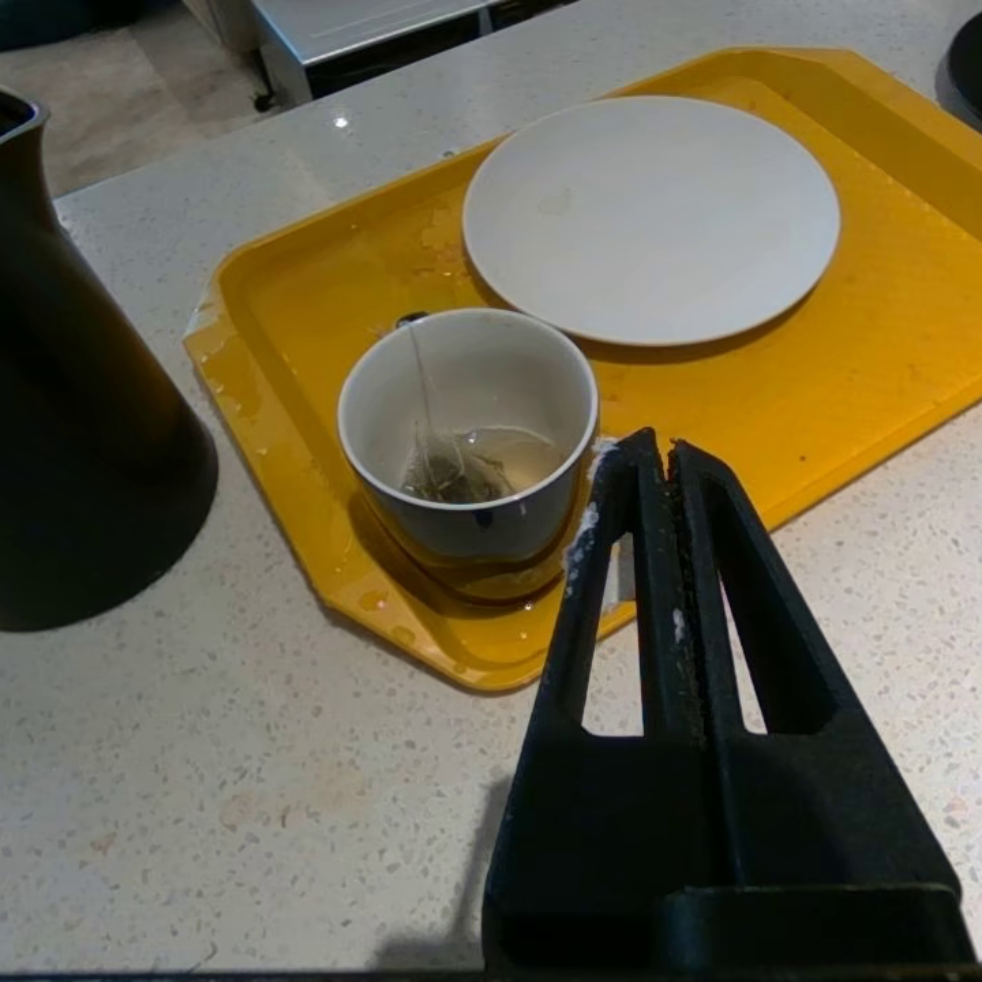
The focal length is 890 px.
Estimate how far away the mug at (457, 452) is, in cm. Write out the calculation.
Real size ≈ 9.9 cm
Opposite edges: (429, 571), (493, 309)
Size in the image = √((493 - 429)² + (571 - 309)²) = 270 px
Depth = focal length × real size / size in the image = 890 × 9.9 / 270 = 32.6 cm
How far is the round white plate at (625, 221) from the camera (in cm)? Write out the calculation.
Real size ≈ 20.2 cm
Opposite edges: (463, 221), (839, 221)
Size in the image = 839 - 463 = 376 px
Depth = focal length × real size / size in the image = 890 × 20.2 / 376 = 47.8 cm
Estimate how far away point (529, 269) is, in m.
0.46
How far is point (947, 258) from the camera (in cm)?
48.3
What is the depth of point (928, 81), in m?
0.58
